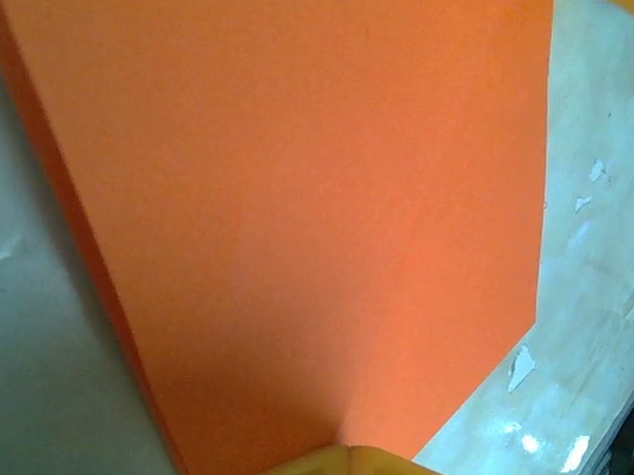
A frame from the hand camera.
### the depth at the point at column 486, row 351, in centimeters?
about 12.4 centimeters

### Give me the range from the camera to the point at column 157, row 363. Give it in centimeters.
about 6.1 centimeters

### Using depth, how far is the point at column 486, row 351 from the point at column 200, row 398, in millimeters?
about 78 millimeters

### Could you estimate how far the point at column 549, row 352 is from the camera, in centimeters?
about 15.6 centimeters

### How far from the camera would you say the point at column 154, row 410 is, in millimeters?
about 63 millimeters

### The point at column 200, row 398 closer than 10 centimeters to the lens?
yes

